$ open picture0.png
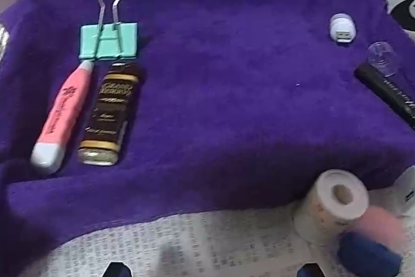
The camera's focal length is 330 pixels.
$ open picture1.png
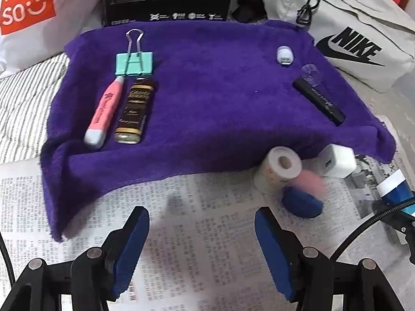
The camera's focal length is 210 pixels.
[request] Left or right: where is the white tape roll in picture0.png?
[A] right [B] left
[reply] A
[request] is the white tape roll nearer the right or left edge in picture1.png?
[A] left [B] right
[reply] B
